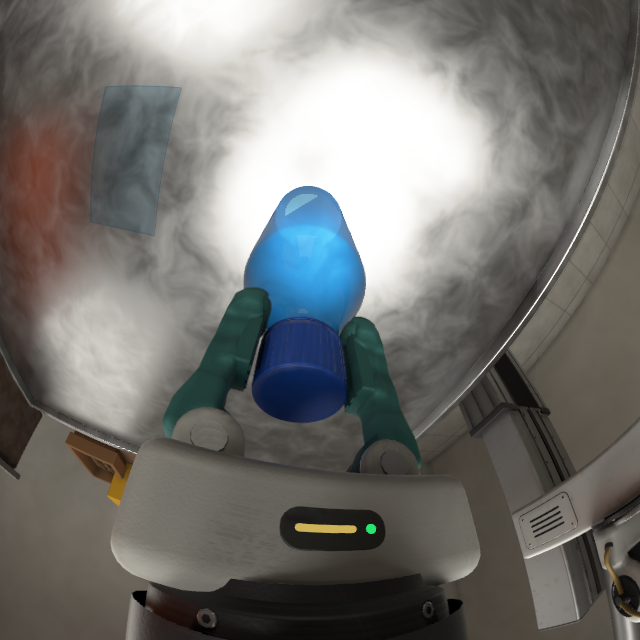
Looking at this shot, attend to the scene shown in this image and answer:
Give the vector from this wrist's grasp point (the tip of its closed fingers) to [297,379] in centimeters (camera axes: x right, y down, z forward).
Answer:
(0.0, 1.7, -3.5)

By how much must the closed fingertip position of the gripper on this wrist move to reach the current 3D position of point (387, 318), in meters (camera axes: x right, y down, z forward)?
(0.099, -0.004, 0.250)

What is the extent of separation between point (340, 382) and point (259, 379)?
27 mm

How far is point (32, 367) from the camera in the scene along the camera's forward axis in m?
0.438

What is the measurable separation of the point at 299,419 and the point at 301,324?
37 mm

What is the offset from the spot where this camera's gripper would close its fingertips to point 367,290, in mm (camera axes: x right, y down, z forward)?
(67, -39, 223)

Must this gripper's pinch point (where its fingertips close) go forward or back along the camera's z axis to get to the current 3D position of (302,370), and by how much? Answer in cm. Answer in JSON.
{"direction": "back", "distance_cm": 3.7}

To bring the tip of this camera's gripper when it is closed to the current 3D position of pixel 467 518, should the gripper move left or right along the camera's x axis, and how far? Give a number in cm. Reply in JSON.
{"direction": "right", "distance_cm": 3.9}

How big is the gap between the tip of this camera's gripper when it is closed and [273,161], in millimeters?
213

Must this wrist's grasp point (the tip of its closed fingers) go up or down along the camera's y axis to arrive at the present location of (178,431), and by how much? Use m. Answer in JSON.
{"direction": "down", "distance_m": 0.024}

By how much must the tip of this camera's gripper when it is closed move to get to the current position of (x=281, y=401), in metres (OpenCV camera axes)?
(-0.007, 0.027, -0.028)

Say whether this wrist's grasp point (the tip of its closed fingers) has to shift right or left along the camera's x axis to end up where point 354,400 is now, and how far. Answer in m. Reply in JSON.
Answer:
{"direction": "right", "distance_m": 0.019}

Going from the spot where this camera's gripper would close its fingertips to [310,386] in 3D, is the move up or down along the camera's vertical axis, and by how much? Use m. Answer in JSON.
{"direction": "down", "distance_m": 0.020}

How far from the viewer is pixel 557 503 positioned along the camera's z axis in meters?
0.198

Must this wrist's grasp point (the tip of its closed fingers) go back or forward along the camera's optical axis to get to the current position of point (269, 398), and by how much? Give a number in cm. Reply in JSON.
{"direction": "back", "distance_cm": 2.9}

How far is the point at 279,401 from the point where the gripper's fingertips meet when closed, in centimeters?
4.0

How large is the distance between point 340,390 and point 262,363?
28mm

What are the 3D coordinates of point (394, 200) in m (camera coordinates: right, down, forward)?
(0.082, -0.131, 0.278)

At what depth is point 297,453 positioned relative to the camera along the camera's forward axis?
1.957 ft

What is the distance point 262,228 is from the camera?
0.295 meters
